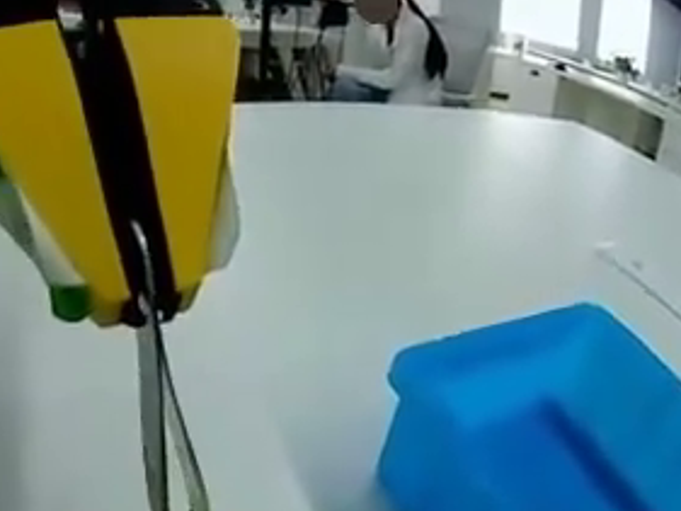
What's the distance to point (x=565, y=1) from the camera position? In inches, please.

182.7 in

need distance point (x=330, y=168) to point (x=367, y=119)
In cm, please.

22.3 cm

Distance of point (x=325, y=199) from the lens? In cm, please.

39.9 cm

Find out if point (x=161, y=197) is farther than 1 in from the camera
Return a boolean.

True

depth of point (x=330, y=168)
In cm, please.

46.8 cm

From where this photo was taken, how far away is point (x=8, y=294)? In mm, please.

234 mm

